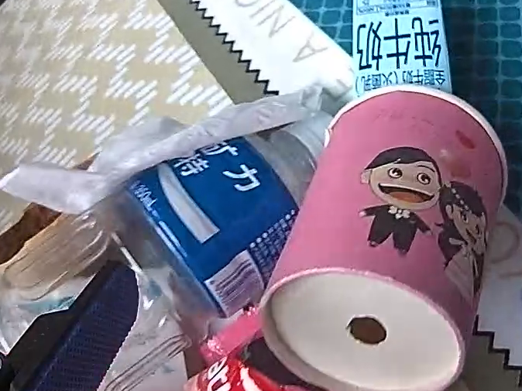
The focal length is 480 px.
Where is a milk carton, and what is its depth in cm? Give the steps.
Pixel: (400, 21)
Opposite edges: (352, 26), (442, 16)
Span in pixels = sqrt((442 - 352)^2 + (26 - 16)^2) = 91 px
Real span: about 3.7 cm
Depth = focal length * real span / span in pixels = 480 * 3.7 / 91 = 19.5 cm
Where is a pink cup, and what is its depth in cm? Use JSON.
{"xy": [396, 253], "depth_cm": 10.4}
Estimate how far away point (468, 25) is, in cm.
23.2
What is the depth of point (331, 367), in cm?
11.9
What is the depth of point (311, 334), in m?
0.116
